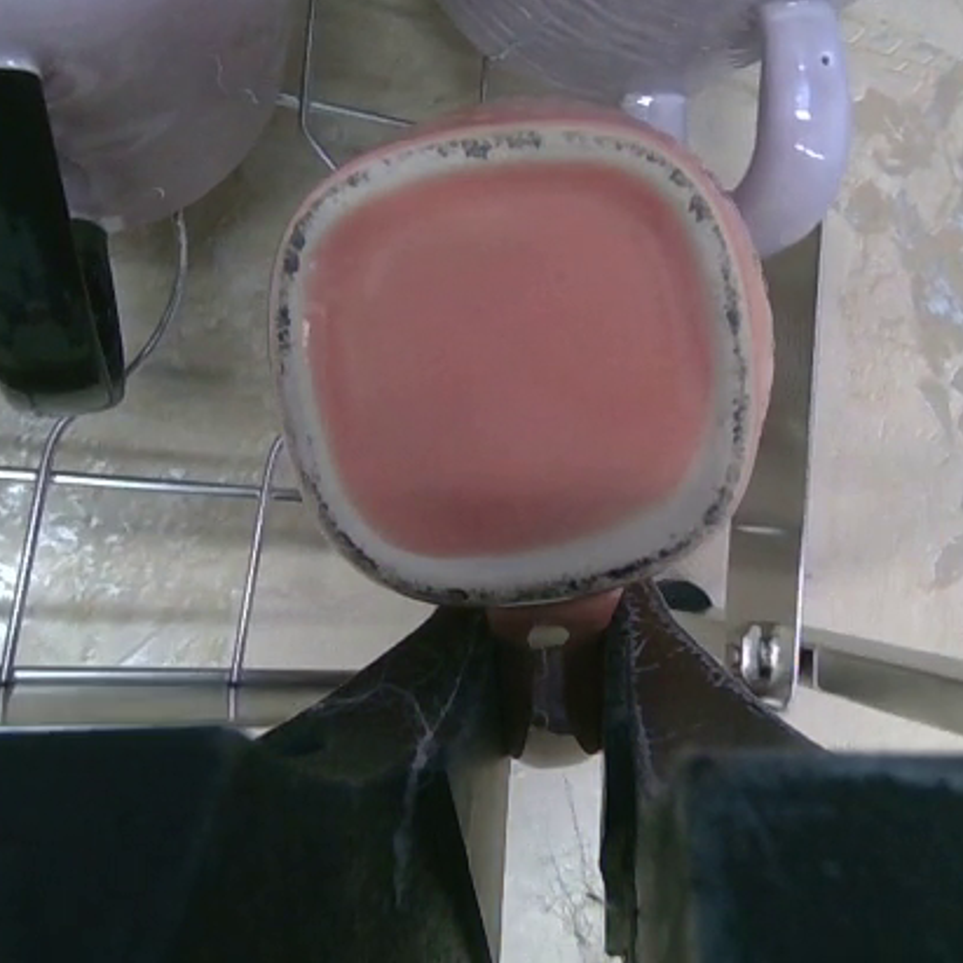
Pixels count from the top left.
Moving rightward in the image from the cup located at column 521, row 338, is the gripper heading away from or toward the mug located at column 73, row 5? -> away from
In a left-right mirrored copy of this photo, which side shows the handle located at column 31, row 268, left or right? -> right
If this photo were mirrored top-to-bottom, would the mug located at column 73, row 5 appear on the right or left of the cup located at column 521, row 338? -> left
